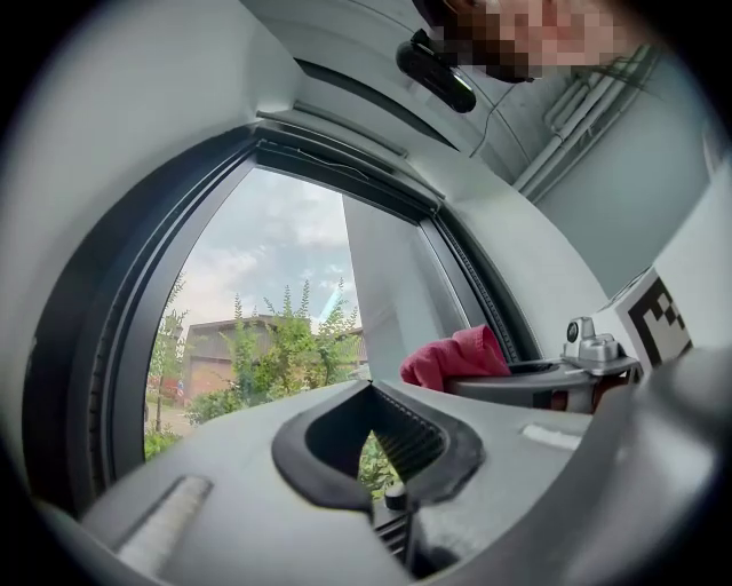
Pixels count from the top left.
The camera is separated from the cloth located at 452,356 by 12.6 cm.
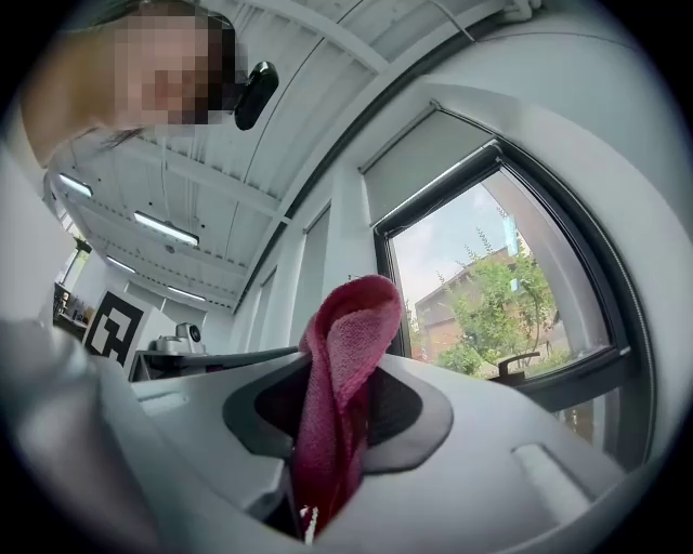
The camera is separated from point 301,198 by 170.6 cm.
